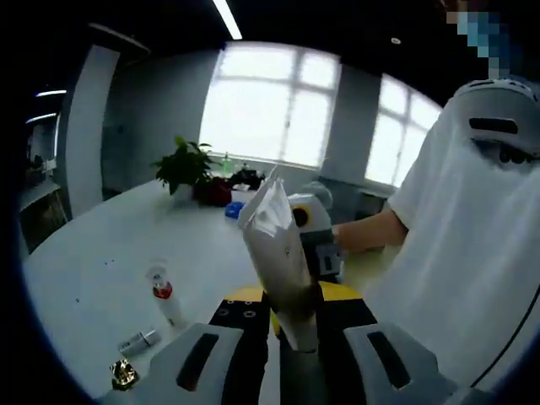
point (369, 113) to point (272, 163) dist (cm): 150
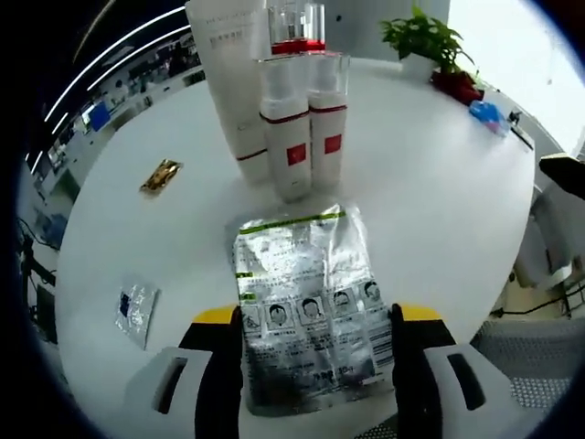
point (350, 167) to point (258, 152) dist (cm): 10
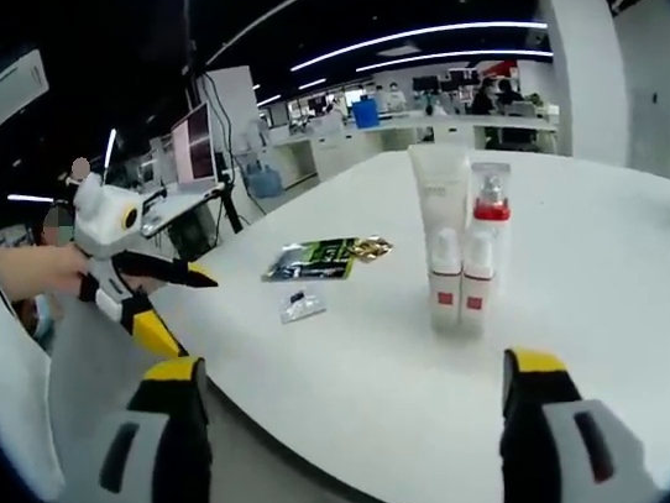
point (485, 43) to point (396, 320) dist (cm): 595
